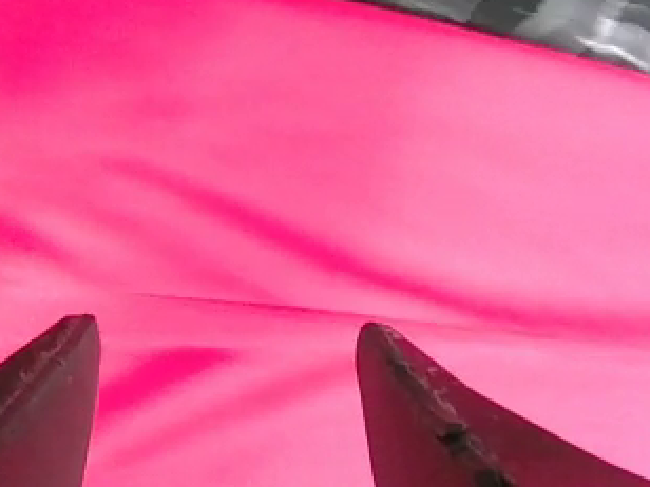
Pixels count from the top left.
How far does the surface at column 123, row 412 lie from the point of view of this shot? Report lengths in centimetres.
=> 24.5
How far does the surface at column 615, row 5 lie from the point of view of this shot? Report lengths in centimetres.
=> 26.0
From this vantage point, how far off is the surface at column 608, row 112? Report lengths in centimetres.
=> 27.6
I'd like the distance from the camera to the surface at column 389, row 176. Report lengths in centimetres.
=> 24.9
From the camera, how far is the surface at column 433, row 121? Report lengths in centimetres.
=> 24.8
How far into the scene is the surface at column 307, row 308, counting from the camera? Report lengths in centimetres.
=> 25.7
